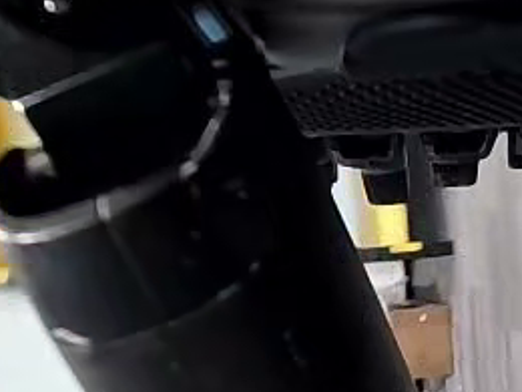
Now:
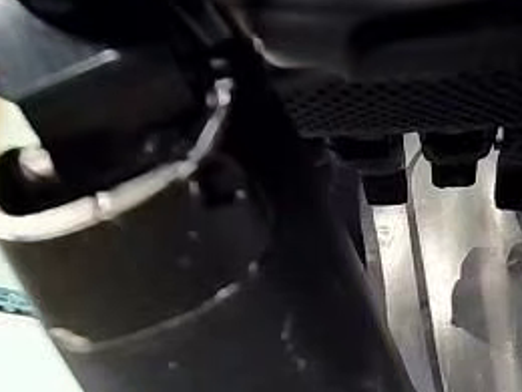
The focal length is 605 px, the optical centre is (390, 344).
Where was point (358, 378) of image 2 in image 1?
on the gripper
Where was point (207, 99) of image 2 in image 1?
on the gripper
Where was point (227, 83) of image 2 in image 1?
on the gripper
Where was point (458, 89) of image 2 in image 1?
on the gripper
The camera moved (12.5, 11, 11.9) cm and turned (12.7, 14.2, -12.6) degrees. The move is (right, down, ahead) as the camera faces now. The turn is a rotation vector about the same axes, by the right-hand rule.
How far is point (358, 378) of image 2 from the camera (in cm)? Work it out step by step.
Match in image 1: it moves with the camera, so can't triangulate
Depth ~ 6.4 cm
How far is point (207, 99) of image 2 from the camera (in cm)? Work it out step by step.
Match in image 1: it moves with the camera, so can't triangulate
Depth ~ 5.1 cm
